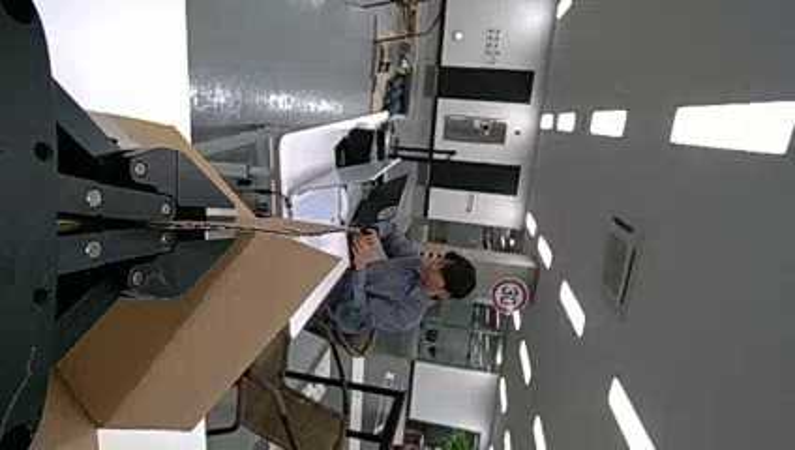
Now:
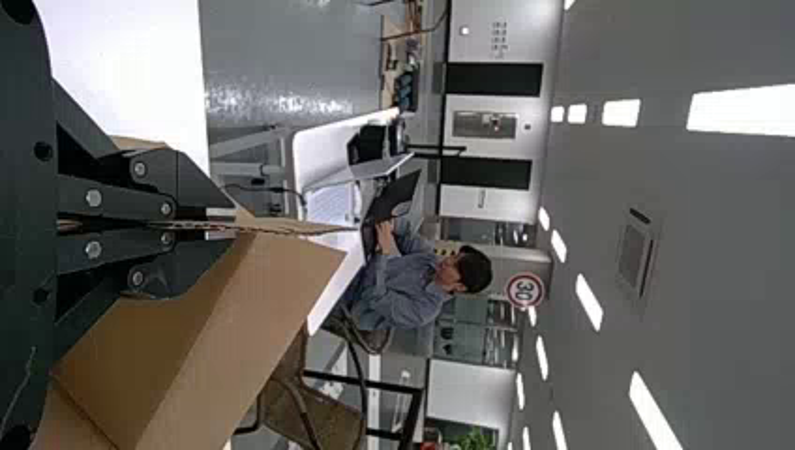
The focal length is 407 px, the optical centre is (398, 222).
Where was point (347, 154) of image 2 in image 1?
[335, 157]
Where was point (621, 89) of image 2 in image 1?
[609, 99]
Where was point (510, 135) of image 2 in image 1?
[500, 141]
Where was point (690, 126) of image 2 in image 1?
[674, 139]
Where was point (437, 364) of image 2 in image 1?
[421, 367]
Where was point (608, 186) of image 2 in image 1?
[594, 194]
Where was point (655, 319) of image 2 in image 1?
[635, 327]
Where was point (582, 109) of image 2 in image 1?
[570, 117]
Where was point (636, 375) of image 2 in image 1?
[616, 381]
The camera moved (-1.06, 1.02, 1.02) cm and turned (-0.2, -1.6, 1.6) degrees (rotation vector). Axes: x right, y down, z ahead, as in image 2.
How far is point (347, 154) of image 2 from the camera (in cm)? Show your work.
Same point in image 1: (335, 157)
Lens distortion: small
With the camera's turn undone = (335, 157) rotated by (0.2, 1.6, -1.6) degrees = (345, 157)
Disparity in y = 157 − 154 = 3 px, too small to triangulate
Depth ≈ 142.2 cm
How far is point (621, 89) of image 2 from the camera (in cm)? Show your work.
Same point in image 1: (609, 99)
Lens distortion: small
With the camera's turn undone = (609, 99) rotated by (0.2, 1.6, -1.6) degrees = (620, 89)
Disparity in x = 620 − 621 = -1 px, too small to triangulate
Depth ≈ 465.9 cm
